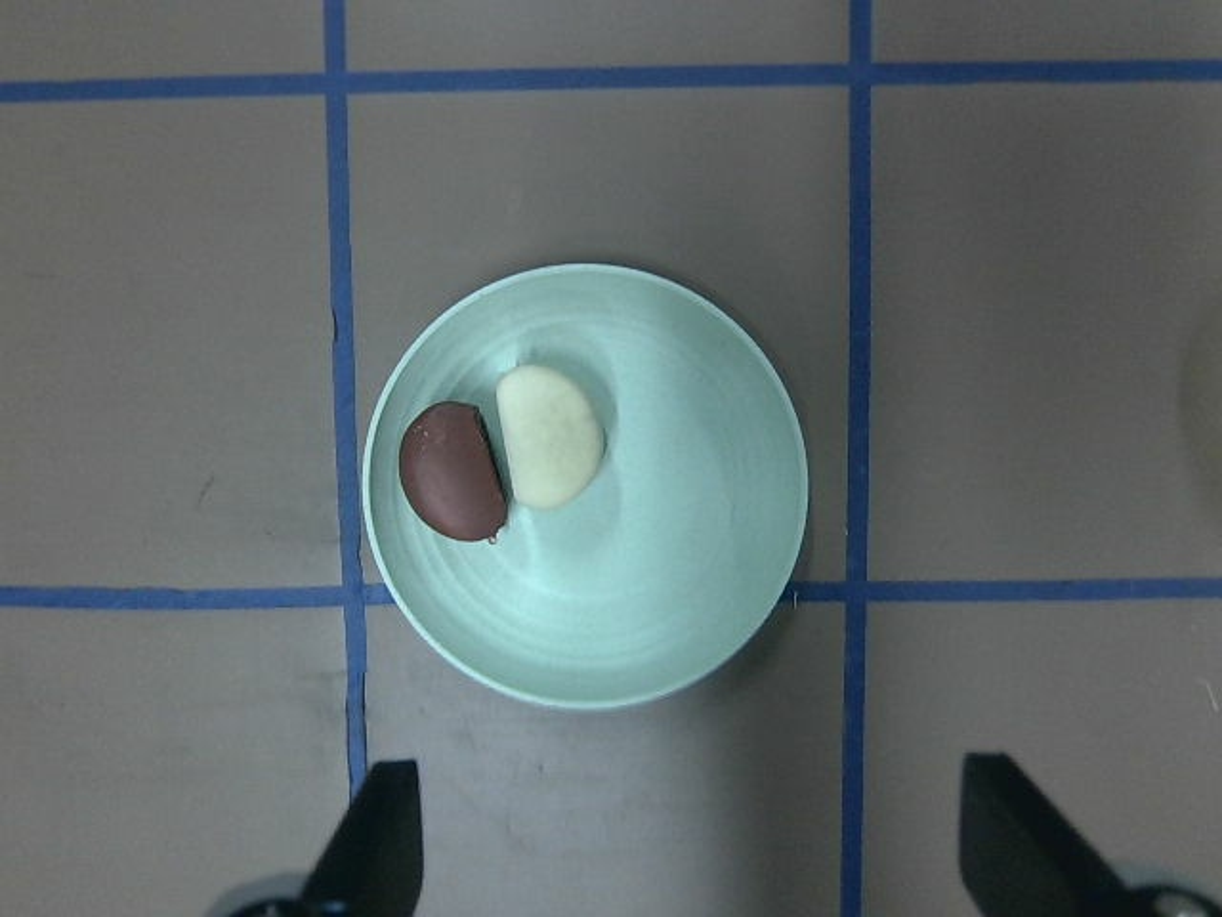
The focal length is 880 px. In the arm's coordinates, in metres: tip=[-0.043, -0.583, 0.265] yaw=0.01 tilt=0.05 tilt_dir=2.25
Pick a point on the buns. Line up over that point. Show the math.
Buns: at (550, 438)
Where the gripper would land: (659, 545)
Offset right in the image: about -0.047 m
Offset up in the image: about 0.053 m
Image right, in the arm's axes = (cos(yaw), sin(yaw)) = (cos(0.01), sin(0.01)) = (1.000, 0.010)
Image up, in the arm's axes = (-sin(yaw), cos(yaw)) = (-0.010, 1.000)
Move = offset right * image right + offset up * image up = -0.047 * (1.000, 0.010) + 0.053 * (-0.010, 1.000) = (-0.048, 0.053) m
Goal = tip + move = (-0.043, -0.583) + (-0.048, 0.053) = (-0.091, -0.530) m
Distance to move = sqrt((-0.048)^2 + 0.053^2) = 0.072 m
Lined up before the move (within 0.02 m)? 0.072 >= 0.02, so no
